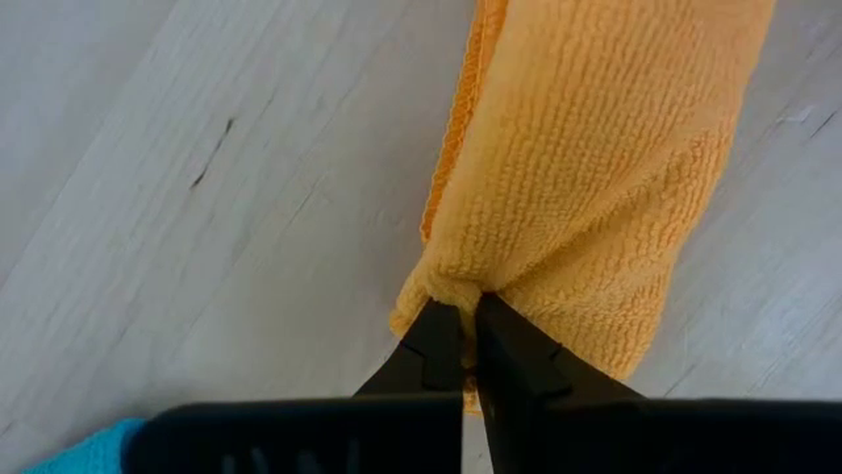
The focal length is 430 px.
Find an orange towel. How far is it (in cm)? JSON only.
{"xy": [603, 80], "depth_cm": 8.4}
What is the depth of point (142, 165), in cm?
10.5
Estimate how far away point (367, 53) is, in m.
0.102
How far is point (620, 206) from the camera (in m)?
0.096
